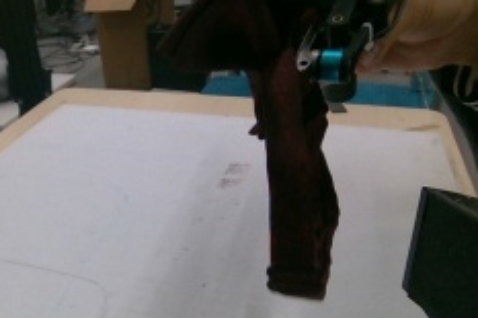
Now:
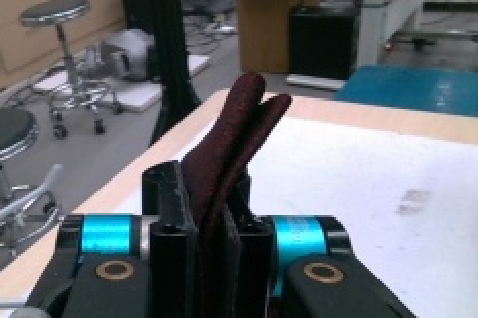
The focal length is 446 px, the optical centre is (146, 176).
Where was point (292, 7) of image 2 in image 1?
[148, 24]
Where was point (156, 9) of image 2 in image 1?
[5, 22]
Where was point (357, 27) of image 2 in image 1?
hidden
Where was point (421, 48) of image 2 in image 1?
hidden
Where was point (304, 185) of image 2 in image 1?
[133, 169]
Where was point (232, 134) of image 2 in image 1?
moved
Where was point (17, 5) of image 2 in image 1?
out of view
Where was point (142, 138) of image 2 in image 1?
hidden
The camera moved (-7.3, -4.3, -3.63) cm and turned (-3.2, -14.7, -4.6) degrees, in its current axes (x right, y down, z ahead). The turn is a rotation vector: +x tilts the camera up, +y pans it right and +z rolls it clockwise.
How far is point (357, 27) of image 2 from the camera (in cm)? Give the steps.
Match in image 1: hidden, so can't triangulate
Estimated depth ≈ 207.7 cm
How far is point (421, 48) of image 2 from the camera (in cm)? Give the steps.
Match in image 1: hidden, so can't triangulate
Estimated depth ≈ 249.3 cm
